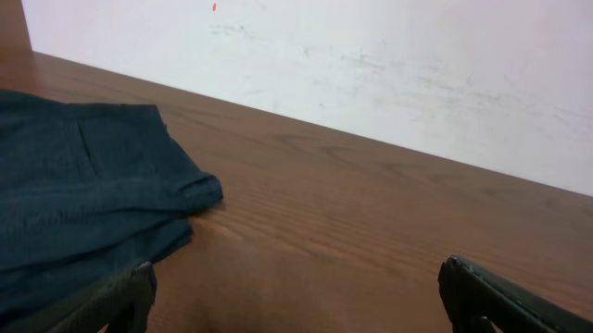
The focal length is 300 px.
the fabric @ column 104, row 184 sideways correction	175 millimetres to the left
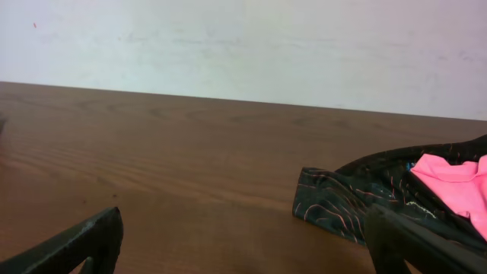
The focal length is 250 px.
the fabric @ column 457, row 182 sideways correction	308 millimetres to the right
